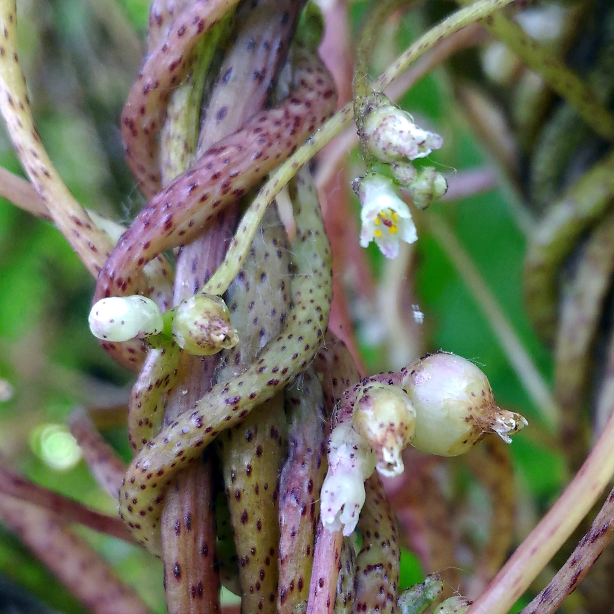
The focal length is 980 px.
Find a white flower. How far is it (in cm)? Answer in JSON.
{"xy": [345, 479], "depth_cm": 4.6}
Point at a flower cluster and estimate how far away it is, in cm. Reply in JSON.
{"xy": [405, 420], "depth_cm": 4.5}
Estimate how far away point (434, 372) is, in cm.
4.7
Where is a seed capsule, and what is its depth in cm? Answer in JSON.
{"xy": [454, 406], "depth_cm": 4.7}
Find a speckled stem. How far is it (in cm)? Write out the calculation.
Position in the image: (191, 275)
Opposite edges: (191, 610), (243, 4)
Span in the image = √((243 - 191)² + (610 - 4)²) = 608 px
True span ≈ 3.3 cm
Depth = focal length · true span / span in the image = 980 · 3.3 / 608 = 5.3 cm
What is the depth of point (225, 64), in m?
0.055
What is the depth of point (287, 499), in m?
0.050
